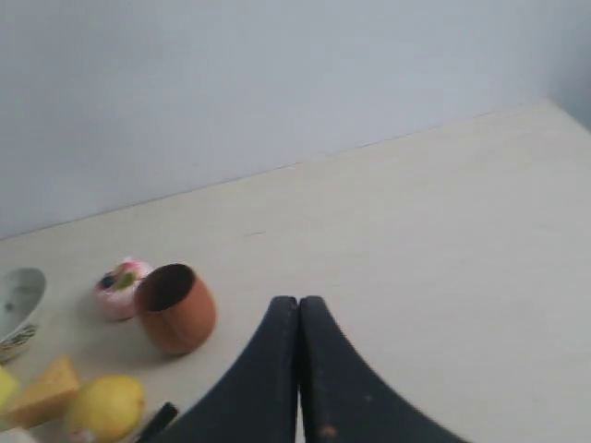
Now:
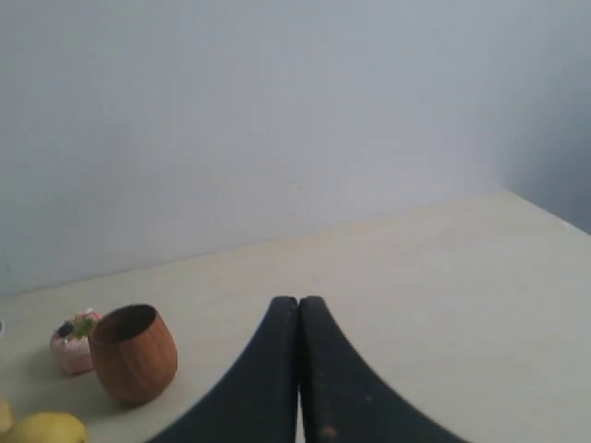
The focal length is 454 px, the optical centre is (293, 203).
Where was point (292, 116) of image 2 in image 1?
[310, 38]
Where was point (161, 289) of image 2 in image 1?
[188, 225]
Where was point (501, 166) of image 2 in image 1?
[539, 77]
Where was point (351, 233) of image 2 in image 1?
[374, 158]
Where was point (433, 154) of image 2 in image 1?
[465, 69]
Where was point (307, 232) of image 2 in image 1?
[328, 157]
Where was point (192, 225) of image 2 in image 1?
[211, 157]
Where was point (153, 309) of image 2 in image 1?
[190, 270]
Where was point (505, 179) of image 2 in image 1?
[541, 90]
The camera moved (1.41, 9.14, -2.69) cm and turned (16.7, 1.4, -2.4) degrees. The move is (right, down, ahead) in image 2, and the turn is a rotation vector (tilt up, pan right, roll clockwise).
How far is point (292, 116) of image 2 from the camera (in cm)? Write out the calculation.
Same point in image 1: (310, 38)
Lens distortion: small
Without the rotation = (310, 38) rotated by (-16.7, -1.4, 2.4) degrees = (302, 178)
Disparity in y = 178 - 116 = 62 px
Pixels from centre = 178 - 203 = -25 px
Depth = (focal length * move down - pixels from centre * move ahead) / disparity = (454 * 9.14 - (-25) * (-2.69)) / 62 = (4149.56 - 67.25) / 62 = 4082.31 / 62 = 65.8 cm
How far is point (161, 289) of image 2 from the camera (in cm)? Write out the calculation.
Same point in image 1: (188, 225)
Lens distortion: small
Without the rotation = (188, 225) rotated by (-16.7, -1.4, 2.4) degrees = (166, 359)
Disparity in y = 359 - 289 = 70 px
Pixels from centre = 359 - 203 = 156 px
Depth = (focal length * move down - pixels from centre * move ahead) / disparity = (454 * 9.14 - 156 * (-2.69)) / 70 = (4149.56 - (-419.64)) / 70 = 4569.2 / 70 = 65.3 cm
